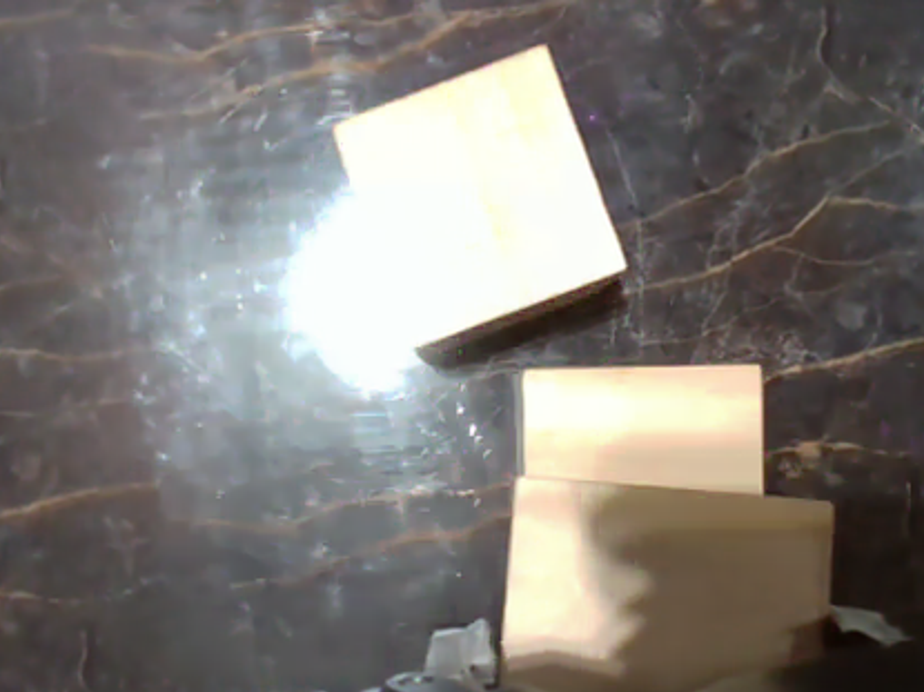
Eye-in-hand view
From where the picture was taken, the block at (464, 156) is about 254 millimetres away.
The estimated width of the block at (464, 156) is 54 millimetres.
